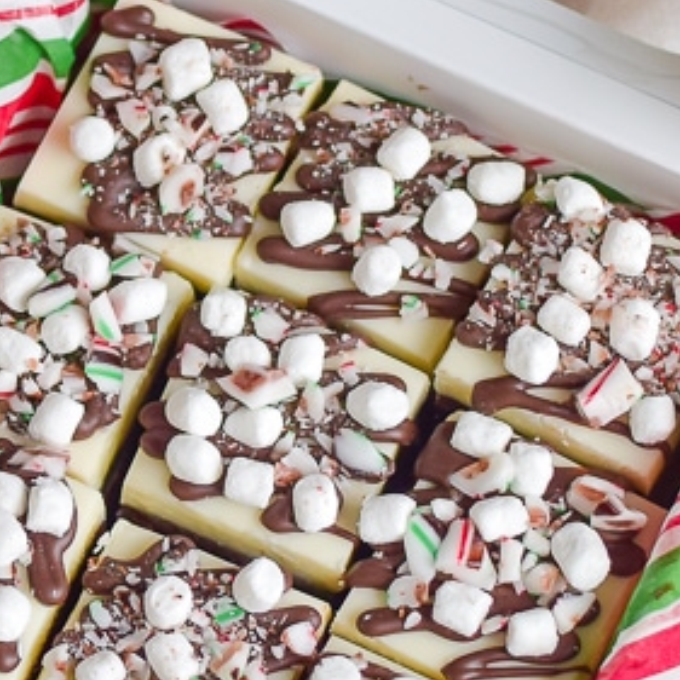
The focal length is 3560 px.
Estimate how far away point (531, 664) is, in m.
0.608
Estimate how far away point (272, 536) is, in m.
0.622
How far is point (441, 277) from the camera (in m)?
0.643
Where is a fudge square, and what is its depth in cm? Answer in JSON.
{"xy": [499, 569], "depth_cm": 61.5}
